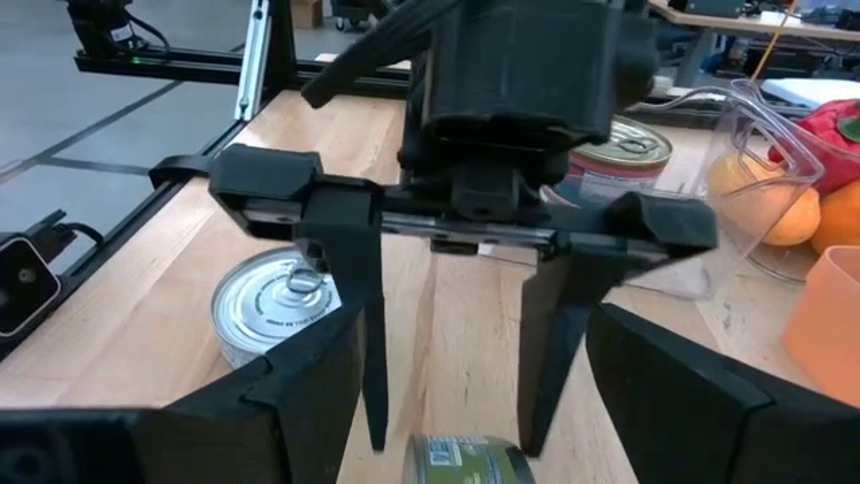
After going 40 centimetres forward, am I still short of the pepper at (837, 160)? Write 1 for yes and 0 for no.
0
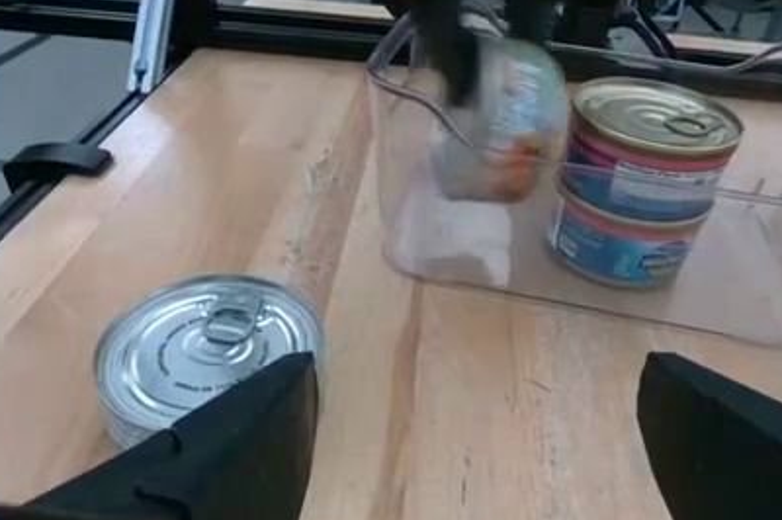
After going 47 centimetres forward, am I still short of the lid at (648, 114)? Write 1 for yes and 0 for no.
0
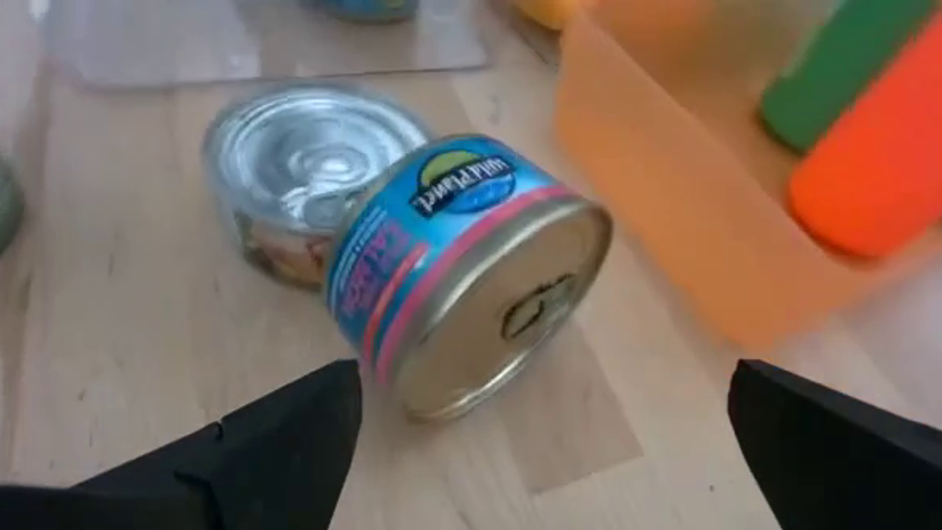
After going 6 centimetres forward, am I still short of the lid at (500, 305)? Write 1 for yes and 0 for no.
0
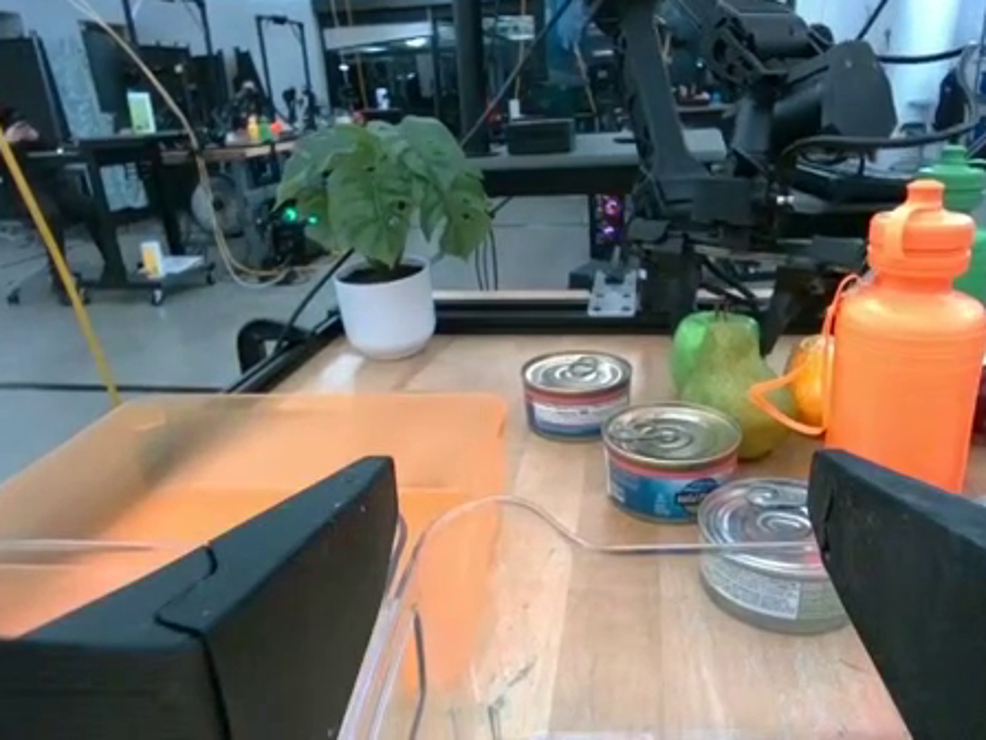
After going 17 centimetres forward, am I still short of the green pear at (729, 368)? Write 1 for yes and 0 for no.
1
